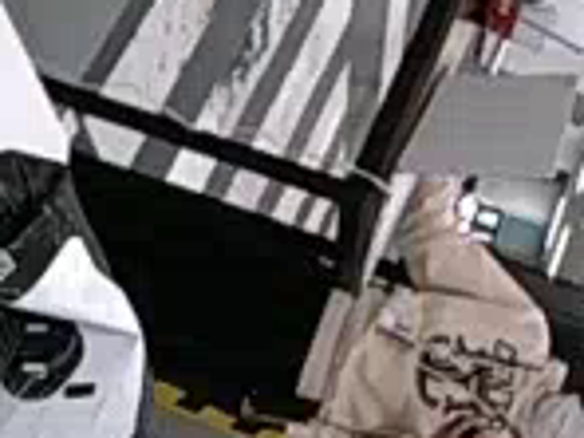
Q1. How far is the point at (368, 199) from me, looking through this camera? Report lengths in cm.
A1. 137.4 cm

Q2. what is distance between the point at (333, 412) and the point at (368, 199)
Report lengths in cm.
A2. 56.0 cm

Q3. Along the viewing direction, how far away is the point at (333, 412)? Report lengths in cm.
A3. 173.3 cm

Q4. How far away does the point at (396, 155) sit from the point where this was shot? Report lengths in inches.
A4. 55.3 in

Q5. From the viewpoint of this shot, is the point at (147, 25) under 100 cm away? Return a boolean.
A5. false

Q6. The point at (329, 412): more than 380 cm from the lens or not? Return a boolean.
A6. false

